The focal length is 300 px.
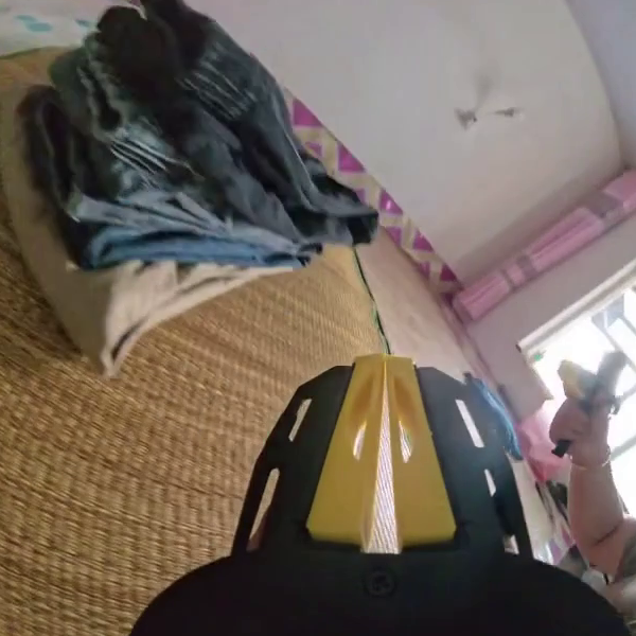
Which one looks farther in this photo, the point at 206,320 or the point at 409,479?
the point at 206,320

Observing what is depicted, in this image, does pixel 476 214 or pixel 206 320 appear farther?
pixel 476 214

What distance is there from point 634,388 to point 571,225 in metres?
1.55

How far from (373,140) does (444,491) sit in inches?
90.09

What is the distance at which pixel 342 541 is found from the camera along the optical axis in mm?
56

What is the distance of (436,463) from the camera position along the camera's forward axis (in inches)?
2.70

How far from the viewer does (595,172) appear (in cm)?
185.2

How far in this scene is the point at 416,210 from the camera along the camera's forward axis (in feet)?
7.44

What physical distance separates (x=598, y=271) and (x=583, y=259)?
0.663 ft

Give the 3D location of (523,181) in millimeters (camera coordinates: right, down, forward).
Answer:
(1676, -1247, 2040)

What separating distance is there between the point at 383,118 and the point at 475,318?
187.2 centimetres

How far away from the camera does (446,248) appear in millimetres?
2487

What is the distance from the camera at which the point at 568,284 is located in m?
1.97

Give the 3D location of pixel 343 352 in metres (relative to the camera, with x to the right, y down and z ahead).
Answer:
(0.038, 0.051, 0.443)

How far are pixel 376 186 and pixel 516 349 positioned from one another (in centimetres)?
174.3

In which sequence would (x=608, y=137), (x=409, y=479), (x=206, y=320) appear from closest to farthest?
(x=409, y=479) → (x=206, y=320) → (x=608, y=137)

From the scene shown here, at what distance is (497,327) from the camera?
2.32 m

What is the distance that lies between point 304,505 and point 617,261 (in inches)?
119.18

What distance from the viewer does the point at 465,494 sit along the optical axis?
0.190 feet

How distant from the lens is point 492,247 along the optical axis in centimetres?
246.7

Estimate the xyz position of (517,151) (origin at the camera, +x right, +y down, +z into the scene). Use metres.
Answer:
(1.505, -1.421, 1.861)

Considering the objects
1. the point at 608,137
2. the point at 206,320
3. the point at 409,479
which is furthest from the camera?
the point at 608,137

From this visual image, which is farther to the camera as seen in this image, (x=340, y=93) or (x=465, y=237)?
(x=465, y=237)
